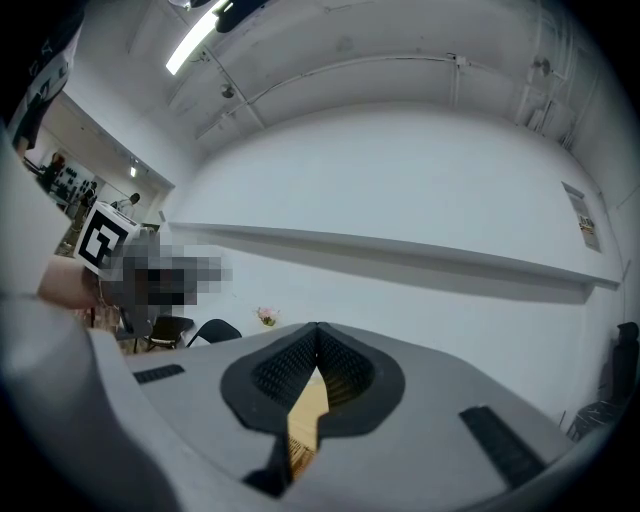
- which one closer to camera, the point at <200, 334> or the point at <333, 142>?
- That's the point at <200, 334>.
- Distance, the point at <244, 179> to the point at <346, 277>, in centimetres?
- Around 132.7 cm.
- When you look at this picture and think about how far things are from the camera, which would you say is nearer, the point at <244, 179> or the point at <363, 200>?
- The point at <363, 200> is closest.
